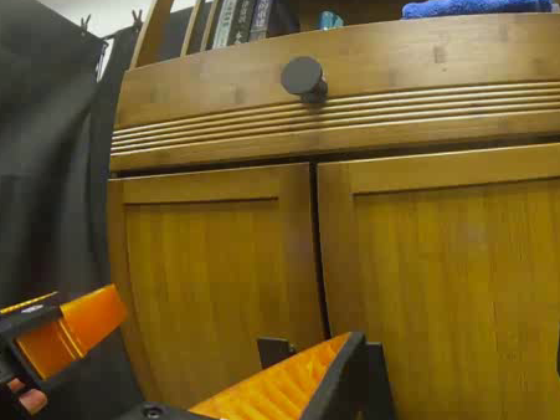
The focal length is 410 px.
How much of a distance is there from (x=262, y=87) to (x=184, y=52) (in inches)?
12.26

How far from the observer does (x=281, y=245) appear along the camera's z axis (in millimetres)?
392

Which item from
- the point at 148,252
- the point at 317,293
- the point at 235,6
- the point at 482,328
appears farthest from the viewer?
the point at 235,6

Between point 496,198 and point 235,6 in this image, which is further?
point 235,6

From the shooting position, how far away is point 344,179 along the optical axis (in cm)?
36.5

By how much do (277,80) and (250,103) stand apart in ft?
0.13

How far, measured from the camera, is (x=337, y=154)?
37.9 centimetres

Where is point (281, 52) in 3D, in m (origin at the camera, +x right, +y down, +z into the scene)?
(-0.009, -0.191, 0.412)

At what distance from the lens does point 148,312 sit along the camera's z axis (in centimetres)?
46.2

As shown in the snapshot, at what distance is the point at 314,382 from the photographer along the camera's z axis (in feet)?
0.39

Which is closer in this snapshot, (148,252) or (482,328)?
(482,328)

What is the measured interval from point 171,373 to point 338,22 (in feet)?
2.26

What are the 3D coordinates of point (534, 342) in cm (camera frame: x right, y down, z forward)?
(20.8, 14.3, 28.3)

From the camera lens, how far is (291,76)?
1.173 feet

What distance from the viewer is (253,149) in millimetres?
406

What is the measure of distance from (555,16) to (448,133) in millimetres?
197

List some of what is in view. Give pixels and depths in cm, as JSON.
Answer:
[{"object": "tall honey-brown bamboo shoe cabinet", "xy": [361, 226], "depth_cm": 35.7}]

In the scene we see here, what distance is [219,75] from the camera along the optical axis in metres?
0.44
